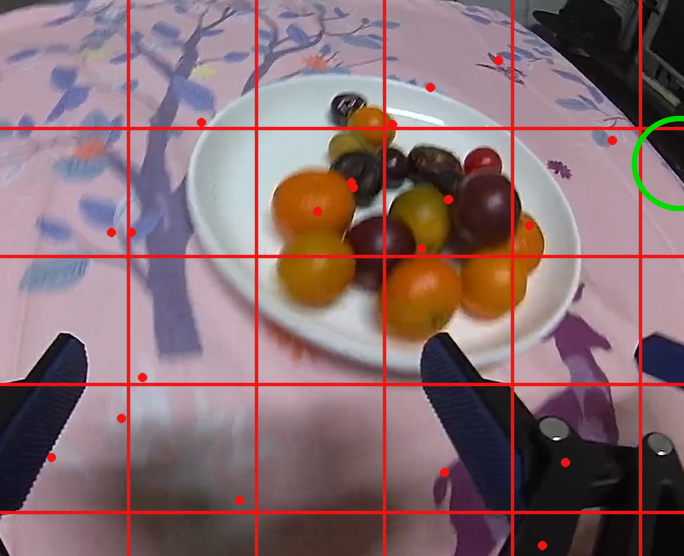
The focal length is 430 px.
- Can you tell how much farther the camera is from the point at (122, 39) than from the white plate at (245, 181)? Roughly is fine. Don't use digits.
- Eighty-nine millimetres.
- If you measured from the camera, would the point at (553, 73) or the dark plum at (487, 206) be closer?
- The dark plum at (487, 206).
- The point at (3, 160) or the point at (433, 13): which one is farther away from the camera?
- The point at (433, 13).
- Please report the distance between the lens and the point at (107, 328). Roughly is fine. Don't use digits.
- One hundred ninety-three millimetres.
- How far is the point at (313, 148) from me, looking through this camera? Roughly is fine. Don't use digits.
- Two hundred ninety-seven millimetres.
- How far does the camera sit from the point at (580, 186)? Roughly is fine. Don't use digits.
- Three hundred forty-seven millimetres.
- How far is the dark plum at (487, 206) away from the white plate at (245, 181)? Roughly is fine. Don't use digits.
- One hundred forty-seven millimetres.
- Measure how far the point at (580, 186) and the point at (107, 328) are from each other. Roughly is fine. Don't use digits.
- Three hundred eighty-six millimetres.
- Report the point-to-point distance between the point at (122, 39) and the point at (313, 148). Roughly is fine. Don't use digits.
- Two hundred fifty-six millimetres.
